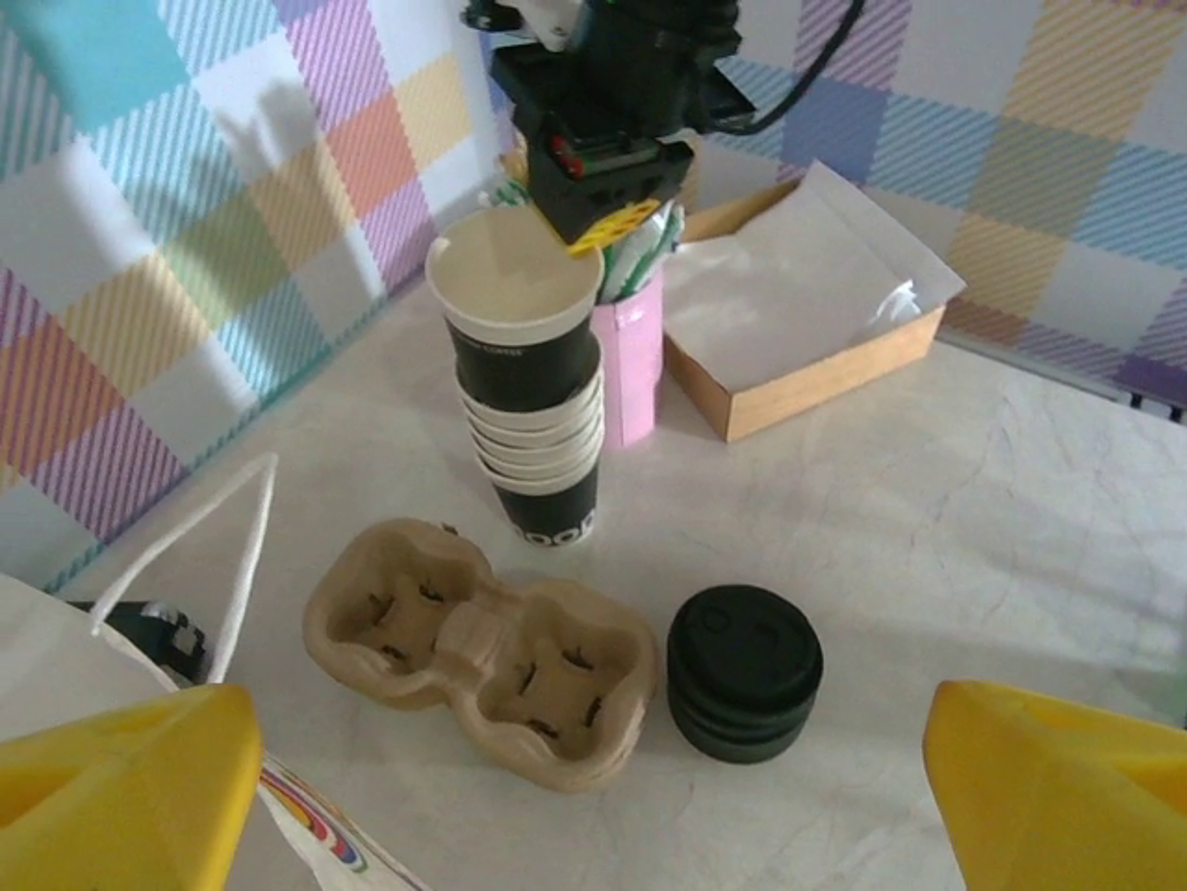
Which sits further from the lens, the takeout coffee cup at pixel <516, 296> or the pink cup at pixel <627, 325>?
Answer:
I think the pink cup.
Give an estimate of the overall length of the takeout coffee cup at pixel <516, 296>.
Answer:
Around 10.7 cm, longest side.
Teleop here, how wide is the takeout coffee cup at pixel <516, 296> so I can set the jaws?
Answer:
7.1 cm or so.
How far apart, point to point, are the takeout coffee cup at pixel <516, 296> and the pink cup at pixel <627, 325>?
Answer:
Estimated: 15.1 cm.
